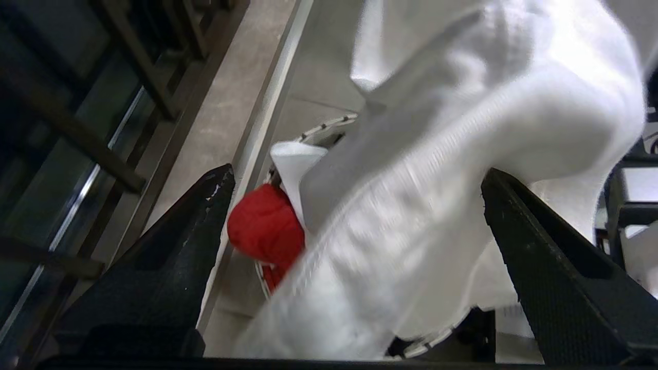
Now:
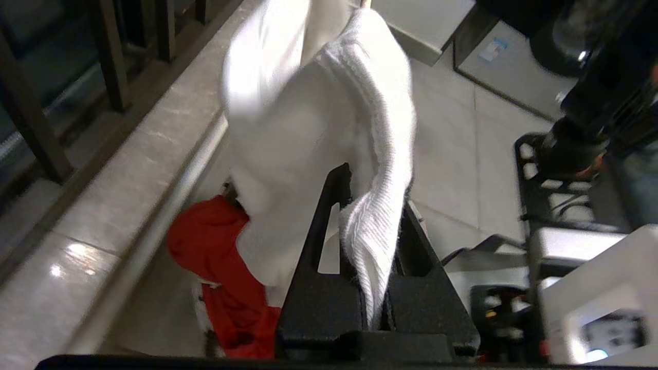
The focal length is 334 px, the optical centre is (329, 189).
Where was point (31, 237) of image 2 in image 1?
[128, 240]
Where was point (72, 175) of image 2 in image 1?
[147, 184]
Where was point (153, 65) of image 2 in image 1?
[191, 66]
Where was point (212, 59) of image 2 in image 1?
[246, 44]
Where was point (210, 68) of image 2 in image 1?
[245, 53]
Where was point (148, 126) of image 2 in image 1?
[200, 124]
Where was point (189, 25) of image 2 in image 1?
[217, 15]
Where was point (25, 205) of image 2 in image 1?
[118, 216]
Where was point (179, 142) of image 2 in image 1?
[228, 134]
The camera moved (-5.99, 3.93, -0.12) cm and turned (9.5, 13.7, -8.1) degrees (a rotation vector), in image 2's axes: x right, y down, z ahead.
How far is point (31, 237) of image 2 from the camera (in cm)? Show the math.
Match in image 1: (128, 240)
Lens distortion: small
Without the rotation = (128, 240) rotated by (-9.5, -13.7, 8.1) degrees = (-25, 273)
Shift in x = -25 − 31 = -56 px
Pixels from centre = -25 − 329 = -354 px
Depth = (focal length × move right − pixels from centre × move ahead) / shift = (334 × (-5.99) − (-354) × (-0.12)) / (-56) = (-2000.66 − 42.48) / (-56) = -2043.14 / (-56) = 36.5 cm
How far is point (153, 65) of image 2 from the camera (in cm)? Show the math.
Match in image 1: (191, 66)
Lens distortion: small
Without the rotation = (191, 66) rotated by (-9.5, -13.7, 8.1) degrees = (114, 89)
Shift in x = 114 − 153 = -39 px
Pixels from centre = 114 − 329 = -215 px
Depth = (focal length × move right − pixels from centre × move ahead) / shift = (334 × (-5.99) − (-215) × (-0.12)) / (-39) = (-2000.66 − 25.8) / (-39) = -2026.46 / (-39) = 52.0 cm
